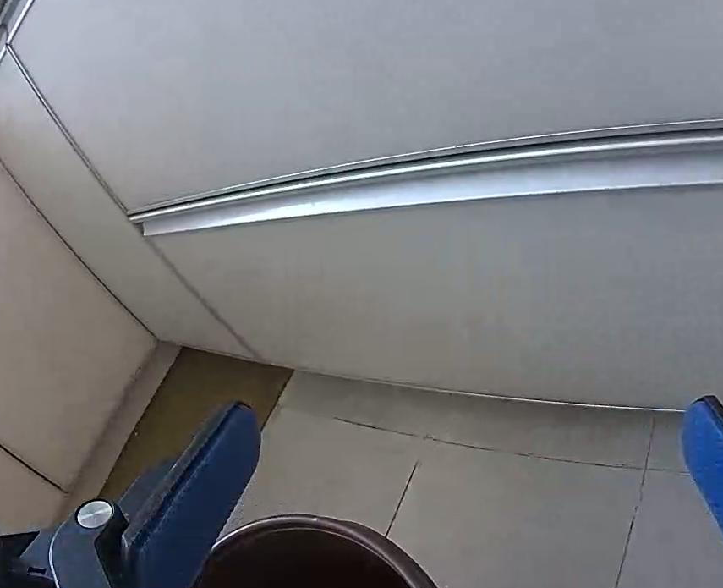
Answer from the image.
I need to know: is the spot at [143, 414] nearer the camera than the spot at [358, 527] is? (yes/no)

no

What's the depth to the spot at [46, 385] in inches? Just the number.

35.4

Range to the spot at [279, 165] in inches? Just the number.

16.6

If you measured from the camera, would the spot at [181, 50] or the spot at [688, 295] be closer?

spot at [688, 295]

how far apart the spot at [123, 338] and the spot at [181, 50]
(Unit: inches) Just the number.

32.1

